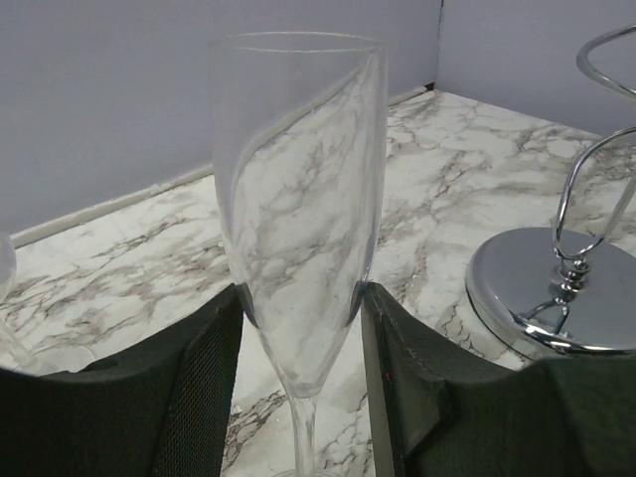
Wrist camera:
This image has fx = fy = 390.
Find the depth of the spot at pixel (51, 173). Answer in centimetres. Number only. 43.5
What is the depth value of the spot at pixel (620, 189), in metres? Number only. 0.433
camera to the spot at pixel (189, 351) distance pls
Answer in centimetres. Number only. 8.3
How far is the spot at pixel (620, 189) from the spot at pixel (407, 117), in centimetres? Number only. 30.8
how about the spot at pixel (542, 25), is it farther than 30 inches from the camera no
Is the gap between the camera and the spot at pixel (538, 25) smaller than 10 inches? no
